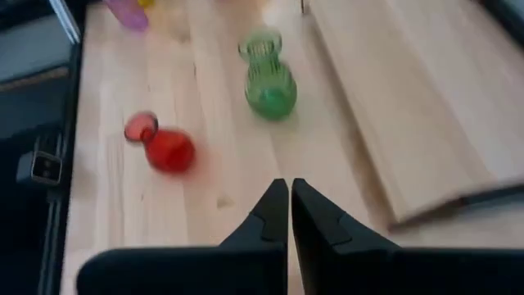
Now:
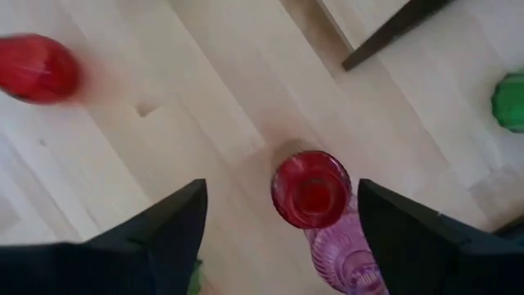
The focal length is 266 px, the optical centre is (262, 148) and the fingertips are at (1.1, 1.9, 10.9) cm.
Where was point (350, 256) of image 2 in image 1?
out of view
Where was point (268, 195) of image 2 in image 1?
out of view
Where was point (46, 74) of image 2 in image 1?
[175, 156]
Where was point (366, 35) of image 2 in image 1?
[409, 209]
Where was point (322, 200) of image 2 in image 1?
out of view
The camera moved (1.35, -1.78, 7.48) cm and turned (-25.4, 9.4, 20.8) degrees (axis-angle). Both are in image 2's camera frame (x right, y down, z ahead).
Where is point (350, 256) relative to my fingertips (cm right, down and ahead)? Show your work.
In image 1: out of view, so can't triangulate
Depth ≈ 17.3 cm
Right of the camera = (x − centre x) × depth ÷ focal length = (350 − 262) × 17.3 ÷ 266 = 5.7 cm
Down from the camera = (y − centre y) × depth ÷ focal length = (256 − 148) × 17.3 ÷ 266 = 7.0 cm
From the fingertips = (right, down, depth) − fingertips = (5.7, 7.0, 17.3) − (1.1, 1.9, 10.9) = (4.6, 5.1, 6.4) cm
Between the fingers? no
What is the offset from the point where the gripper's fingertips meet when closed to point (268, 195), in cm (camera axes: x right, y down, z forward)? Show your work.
In image 1: out of view, so can't triangulate
Depth ≈ 28.3 cm
Right of the camera = (x − centre x) × depth ÷ focal length = (268 − 262) × 28.3 ÷ 266 = 0.6 cm
Down from the camera = (y − centre y) × depth ÷ focal length = (195 − 148) × 28.3 ÷ 266 = 5.0 cm
From the fingertips = (right, down, depth) − fingertips = (0.6, 5.0, 28.3) − (1.1, 1.9, 10.9) = (-0.5, 3.1, 17.4) cm
Between the fingers? no
